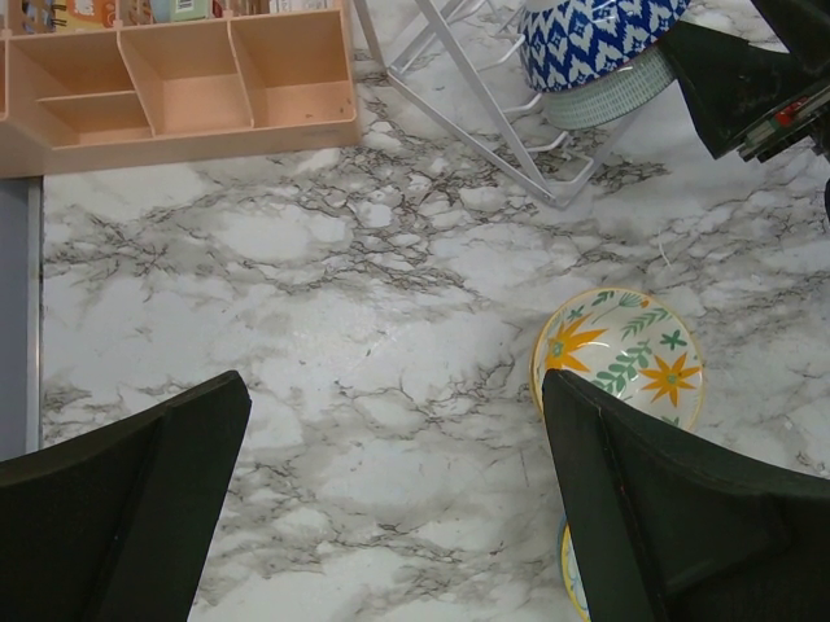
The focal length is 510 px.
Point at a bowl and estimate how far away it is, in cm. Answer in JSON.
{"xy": [592, 104], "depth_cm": 33.8}
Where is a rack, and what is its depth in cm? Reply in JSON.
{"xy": [139, 91], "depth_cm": 38.4}
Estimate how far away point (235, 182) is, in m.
0.442
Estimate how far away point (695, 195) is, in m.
0.439
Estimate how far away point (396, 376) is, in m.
0.420
